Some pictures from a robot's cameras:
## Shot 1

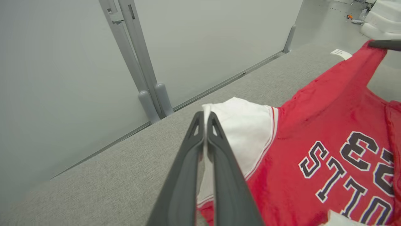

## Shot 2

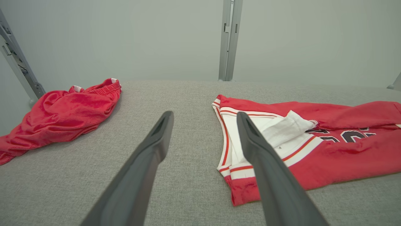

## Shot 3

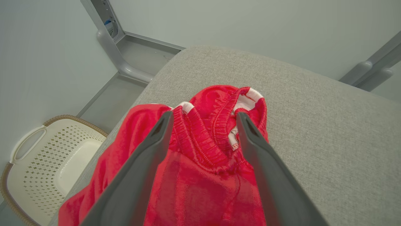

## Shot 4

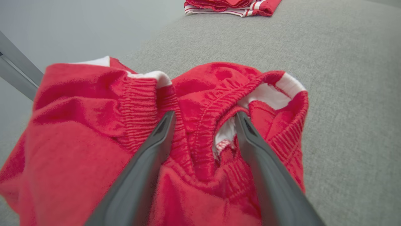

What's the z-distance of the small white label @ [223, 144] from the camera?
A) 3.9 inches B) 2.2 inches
A
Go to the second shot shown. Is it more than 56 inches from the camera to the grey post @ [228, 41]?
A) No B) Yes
A
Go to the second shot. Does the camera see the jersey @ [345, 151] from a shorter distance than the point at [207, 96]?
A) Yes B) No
A
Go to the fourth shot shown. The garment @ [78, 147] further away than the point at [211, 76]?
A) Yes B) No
B
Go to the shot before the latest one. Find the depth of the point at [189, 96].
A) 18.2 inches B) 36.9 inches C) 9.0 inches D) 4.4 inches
C
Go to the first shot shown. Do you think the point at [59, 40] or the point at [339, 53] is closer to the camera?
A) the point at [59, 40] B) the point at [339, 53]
A
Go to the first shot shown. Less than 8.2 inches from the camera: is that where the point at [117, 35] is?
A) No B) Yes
A
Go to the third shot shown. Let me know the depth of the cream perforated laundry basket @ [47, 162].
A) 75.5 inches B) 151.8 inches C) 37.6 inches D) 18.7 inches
D
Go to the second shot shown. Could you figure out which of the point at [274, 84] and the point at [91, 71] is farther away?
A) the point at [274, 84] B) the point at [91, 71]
B
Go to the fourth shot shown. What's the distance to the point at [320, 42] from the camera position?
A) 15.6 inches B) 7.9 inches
B
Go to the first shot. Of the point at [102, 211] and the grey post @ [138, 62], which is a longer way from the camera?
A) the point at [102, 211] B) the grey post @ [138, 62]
B
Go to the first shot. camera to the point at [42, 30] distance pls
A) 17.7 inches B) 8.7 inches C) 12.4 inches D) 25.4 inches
C
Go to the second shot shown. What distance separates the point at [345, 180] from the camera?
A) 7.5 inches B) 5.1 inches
A
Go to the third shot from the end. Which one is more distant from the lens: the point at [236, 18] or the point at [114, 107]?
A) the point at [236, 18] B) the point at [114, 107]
A
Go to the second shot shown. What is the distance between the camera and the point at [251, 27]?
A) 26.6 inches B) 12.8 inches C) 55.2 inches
A
